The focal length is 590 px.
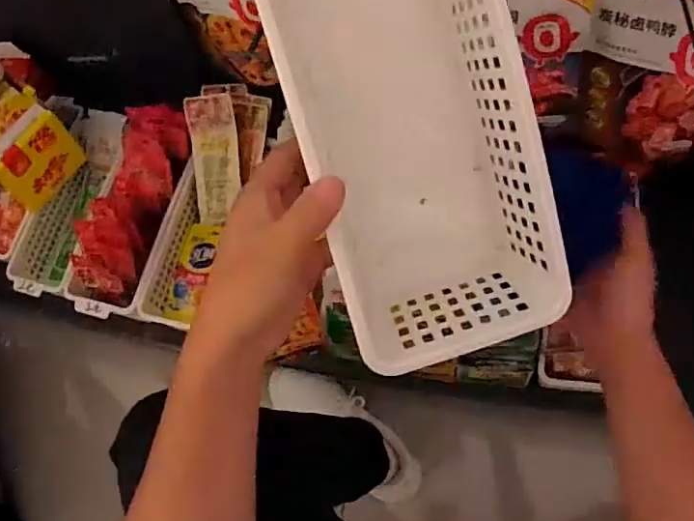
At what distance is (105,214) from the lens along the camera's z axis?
76.7cm

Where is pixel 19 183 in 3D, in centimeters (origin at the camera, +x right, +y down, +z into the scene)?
(-48.3, -10.9, 77.4)

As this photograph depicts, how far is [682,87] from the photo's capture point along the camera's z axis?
1.809 feet

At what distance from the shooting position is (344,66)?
36.6cm

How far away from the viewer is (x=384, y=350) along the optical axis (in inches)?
13.33

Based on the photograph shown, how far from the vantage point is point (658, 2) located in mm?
507

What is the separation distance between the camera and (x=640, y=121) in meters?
0.593

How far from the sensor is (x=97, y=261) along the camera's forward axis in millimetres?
737

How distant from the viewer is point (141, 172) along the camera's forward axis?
784 mm

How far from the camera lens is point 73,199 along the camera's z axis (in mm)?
886
